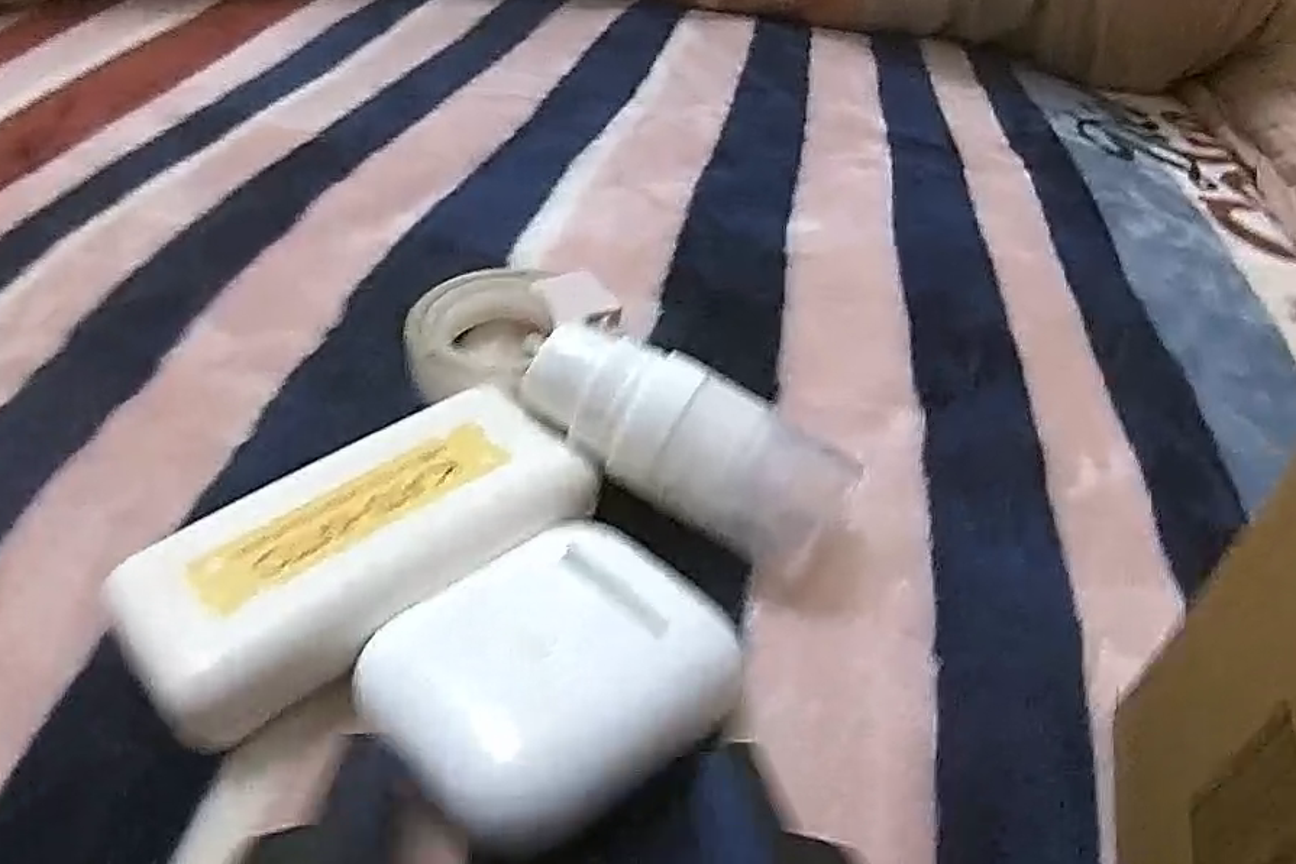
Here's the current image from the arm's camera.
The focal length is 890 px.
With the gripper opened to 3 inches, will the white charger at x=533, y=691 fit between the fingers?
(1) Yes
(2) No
(1)

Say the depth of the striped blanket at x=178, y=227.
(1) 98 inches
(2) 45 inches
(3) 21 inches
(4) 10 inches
(4)

